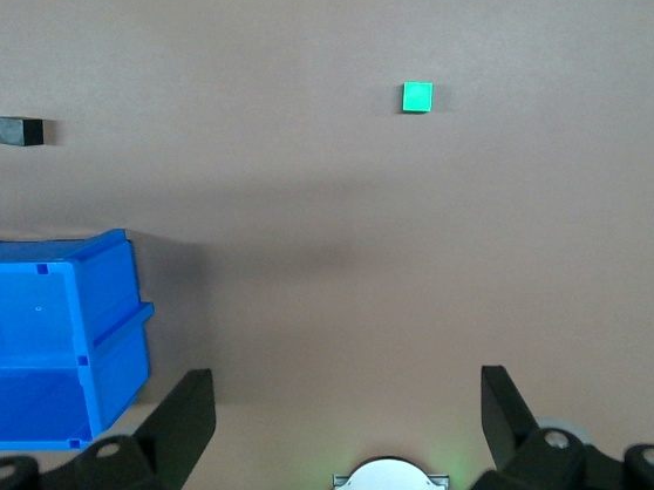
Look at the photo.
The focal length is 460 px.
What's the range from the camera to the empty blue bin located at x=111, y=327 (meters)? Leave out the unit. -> 0.600
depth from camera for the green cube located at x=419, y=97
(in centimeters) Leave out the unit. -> 57.7
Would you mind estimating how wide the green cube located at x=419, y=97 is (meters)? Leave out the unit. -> 0.039
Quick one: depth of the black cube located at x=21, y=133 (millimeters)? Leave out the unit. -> 595
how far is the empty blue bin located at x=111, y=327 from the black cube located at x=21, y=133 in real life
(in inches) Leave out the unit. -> 11.2
